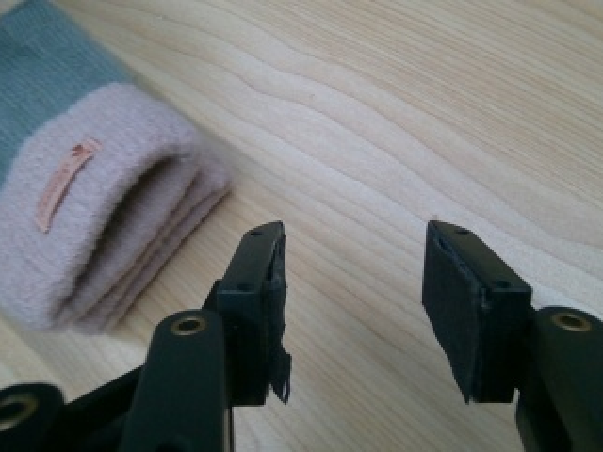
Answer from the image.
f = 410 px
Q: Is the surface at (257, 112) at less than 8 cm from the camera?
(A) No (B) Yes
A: A
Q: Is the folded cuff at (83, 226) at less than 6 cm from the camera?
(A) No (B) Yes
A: A
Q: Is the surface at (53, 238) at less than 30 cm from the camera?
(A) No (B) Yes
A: B
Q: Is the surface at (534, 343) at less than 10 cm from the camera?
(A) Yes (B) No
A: A
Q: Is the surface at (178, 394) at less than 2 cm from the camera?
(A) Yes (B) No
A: B
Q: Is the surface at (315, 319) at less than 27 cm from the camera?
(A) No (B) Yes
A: B
